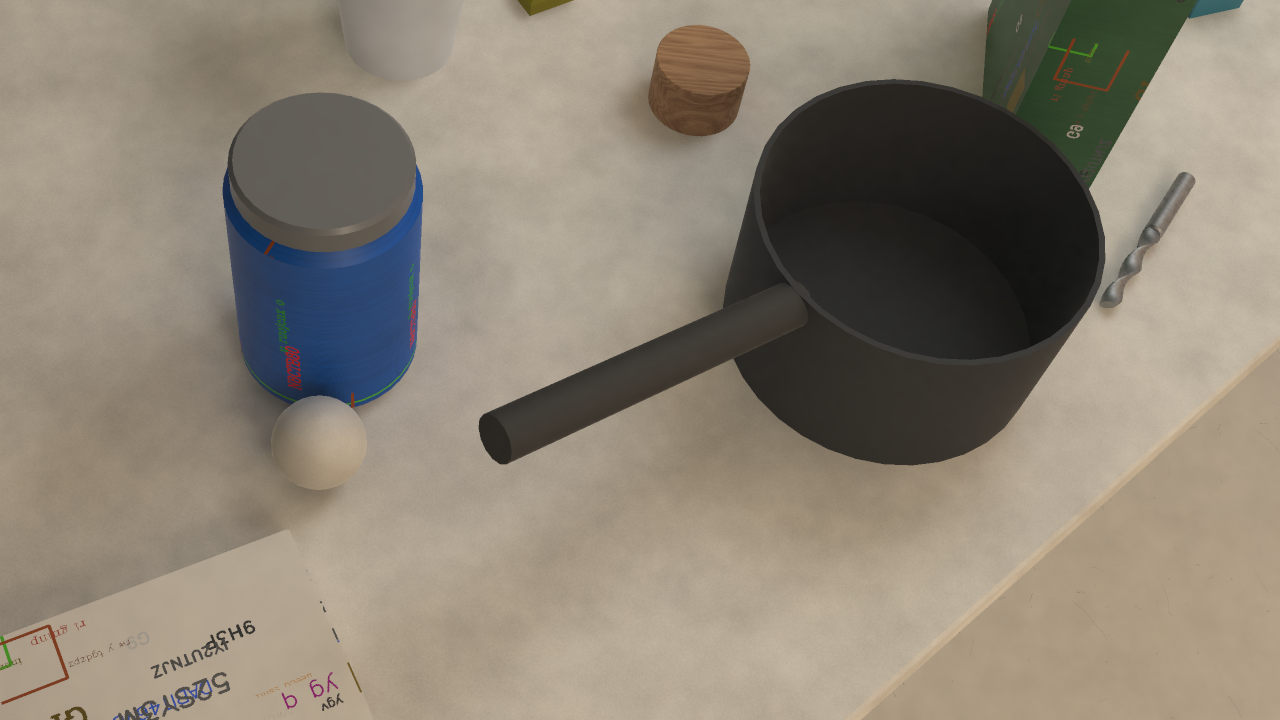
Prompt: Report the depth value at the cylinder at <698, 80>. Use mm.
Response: 887 millimeters

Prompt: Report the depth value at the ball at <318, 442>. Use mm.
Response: 728 millimeters

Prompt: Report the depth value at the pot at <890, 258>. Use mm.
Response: 877 millimeters

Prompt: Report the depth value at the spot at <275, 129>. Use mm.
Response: 694 millimeters

